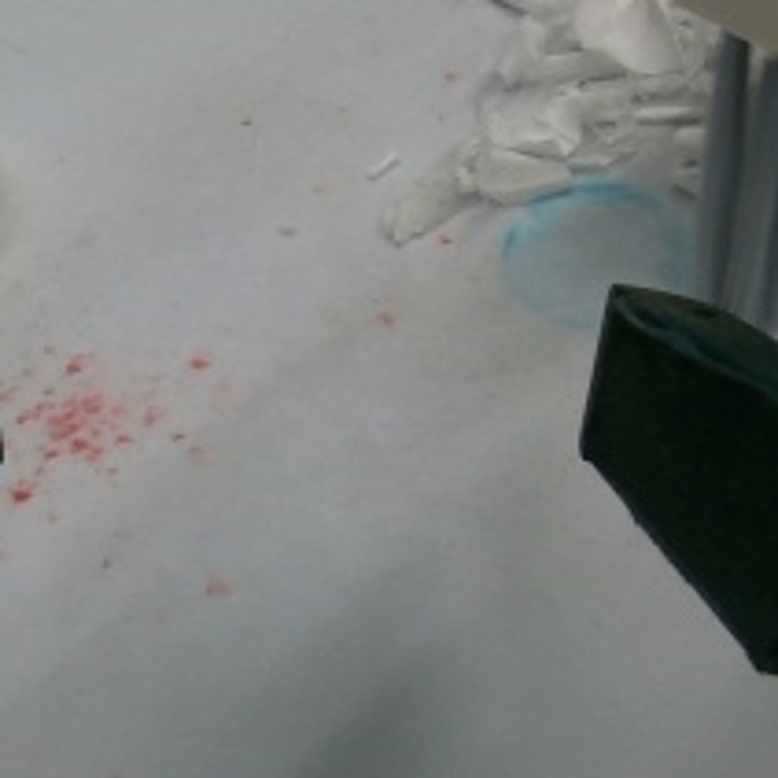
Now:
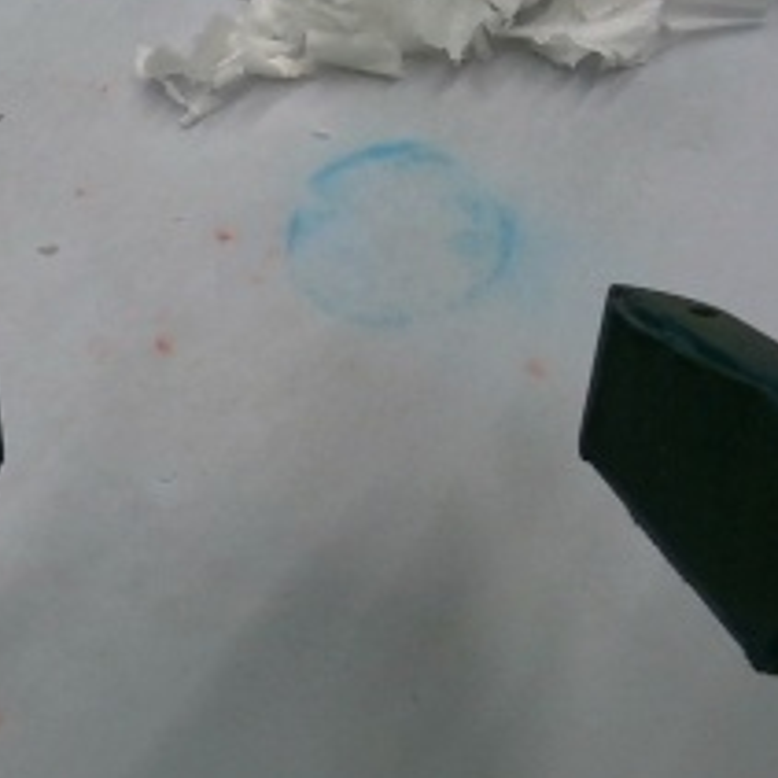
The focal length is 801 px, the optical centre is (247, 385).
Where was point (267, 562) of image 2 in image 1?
[471, 499]
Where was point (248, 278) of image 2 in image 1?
[466, 275]
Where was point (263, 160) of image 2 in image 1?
[485, 183]
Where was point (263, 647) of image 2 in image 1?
[464, 564]
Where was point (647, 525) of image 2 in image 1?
on the gripper
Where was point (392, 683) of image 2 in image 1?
[578, 608]
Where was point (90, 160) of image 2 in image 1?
[328, 165]
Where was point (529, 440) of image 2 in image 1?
hidden
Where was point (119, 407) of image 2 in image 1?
[346, 362]
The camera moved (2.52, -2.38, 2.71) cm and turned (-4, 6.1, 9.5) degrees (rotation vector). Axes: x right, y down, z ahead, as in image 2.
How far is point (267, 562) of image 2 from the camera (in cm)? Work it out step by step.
Match in image 1: (471, 499)
Lens distortion: small
Without the rotation = (471, 499) rotated by (4, -6.1, -9.5) degrees = (391, 410)
Parallax in y = 410 − 562 = -152 px
Pixels from centre = 410 − 385 = 25 px
Depth = (focal length × move down − pixels from centre × move ahead) ÷ parallax = (801 × (-2.38) − 25 × 2.71) ÷ (-152) = (-1906.38 − 67.75) ÷ (-152) = -1974.13 ÷ (-152) = 13.0 cm
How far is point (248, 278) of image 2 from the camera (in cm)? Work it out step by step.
Match in image 1: (466, 275)
Lens distortion: small
Without the rotation = (466, 275) rotated by (4, -6.1, -9.5) degrees = (354, 193)
Parallax in x = 354 − 248 = 106 px
Pixels from centre = 354 − 247 = 107 px
Depth = (focal length × move right − pixels from centre × move ahead) ÷ parallax = (801 × 2.52 − 107 × 2.71) ÷ 106 = (2018.52 − 289.97) ÷ 106 = 1728.55 ÷ 106 = 16.3 cm
